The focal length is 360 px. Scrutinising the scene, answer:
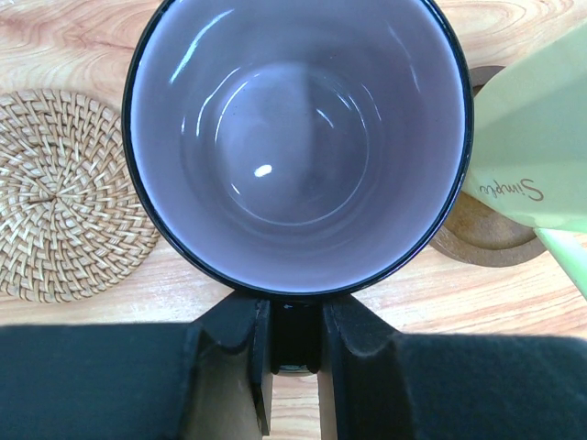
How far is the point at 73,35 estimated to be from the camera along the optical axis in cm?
17.0

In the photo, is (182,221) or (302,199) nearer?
(182,221)

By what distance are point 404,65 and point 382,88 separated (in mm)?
11

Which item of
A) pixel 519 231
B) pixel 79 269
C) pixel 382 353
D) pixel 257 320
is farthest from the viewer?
pixel 519 231

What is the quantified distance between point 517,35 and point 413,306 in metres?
0.168

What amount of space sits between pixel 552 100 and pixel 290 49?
84 millimetres

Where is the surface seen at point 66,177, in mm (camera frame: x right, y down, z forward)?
(-110, -22, 168)

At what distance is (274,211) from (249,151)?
0.023 m

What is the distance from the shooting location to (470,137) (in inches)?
3.64

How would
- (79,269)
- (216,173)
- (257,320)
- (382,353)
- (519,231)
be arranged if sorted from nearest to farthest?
(382,353)
(257,320)
(216,173)
(79,269)
(519,231)

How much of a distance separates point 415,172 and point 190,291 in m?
0.128

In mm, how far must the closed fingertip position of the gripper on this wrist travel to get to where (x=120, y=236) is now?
90

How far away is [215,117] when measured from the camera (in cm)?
11.9

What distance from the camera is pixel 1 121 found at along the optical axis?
0.164 m

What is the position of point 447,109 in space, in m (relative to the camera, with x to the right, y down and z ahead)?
(0.039, -0.030, 0.094)

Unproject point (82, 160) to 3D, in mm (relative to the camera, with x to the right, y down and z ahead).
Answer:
(-103, -30, 169)

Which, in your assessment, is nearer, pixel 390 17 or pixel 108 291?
pixel 390 17

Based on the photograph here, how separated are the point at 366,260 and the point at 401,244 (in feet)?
0.035

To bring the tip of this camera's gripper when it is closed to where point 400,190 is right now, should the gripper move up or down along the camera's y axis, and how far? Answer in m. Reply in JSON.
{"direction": "up", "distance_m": 0.029}

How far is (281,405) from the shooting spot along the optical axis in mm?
191

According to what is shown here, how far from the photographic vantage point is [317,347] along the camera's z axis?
4.25 inches

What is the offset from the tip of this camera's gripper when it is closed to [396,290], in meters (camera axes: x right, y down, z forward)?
(0.055, 0.019, 0.049)

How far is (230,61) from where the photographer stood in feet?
0.357

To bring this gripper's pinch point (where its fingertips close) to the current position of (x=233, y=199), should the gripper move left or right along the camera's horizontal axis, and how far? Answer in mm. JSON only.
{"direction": "left", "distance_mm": 22}

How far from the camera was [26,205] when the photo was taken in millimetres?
166

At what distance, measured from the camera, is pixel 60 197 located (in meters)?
0.168

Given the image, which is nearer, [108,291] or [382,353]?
[382,353]
